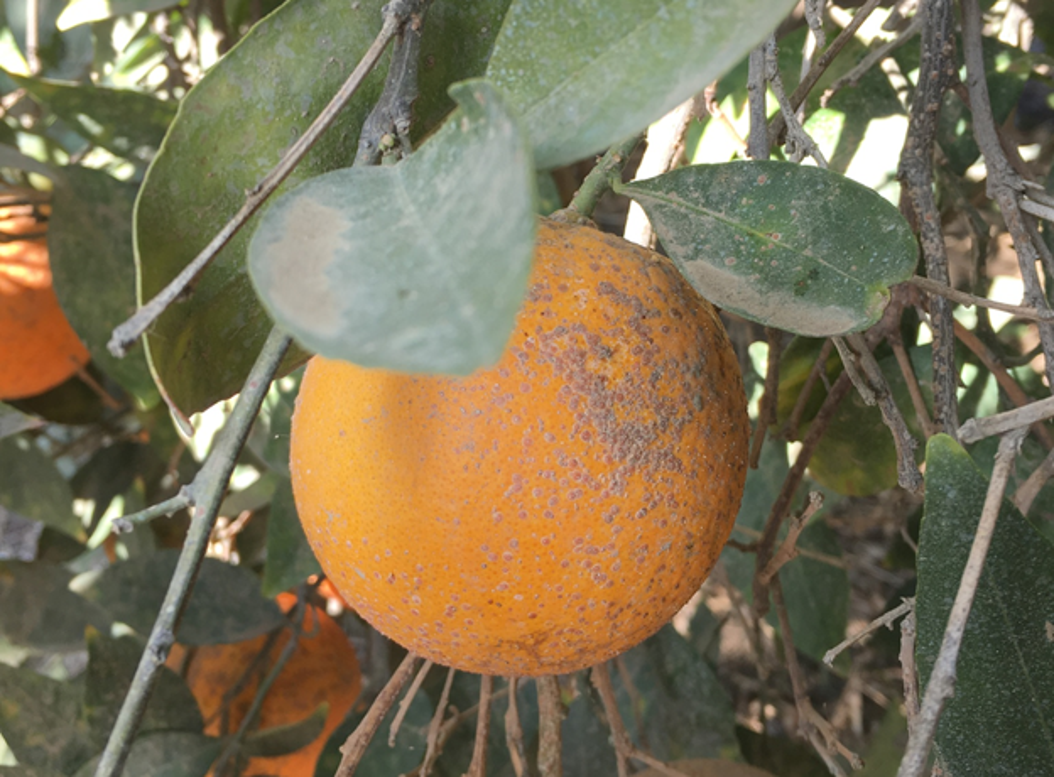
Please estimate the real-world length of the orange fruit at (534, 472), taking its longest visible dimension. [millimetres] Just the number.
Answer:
74
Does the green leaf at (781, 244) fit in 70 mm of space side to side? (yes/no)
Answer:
Yes.
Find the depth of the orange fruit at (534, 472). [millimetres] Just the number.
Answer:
223
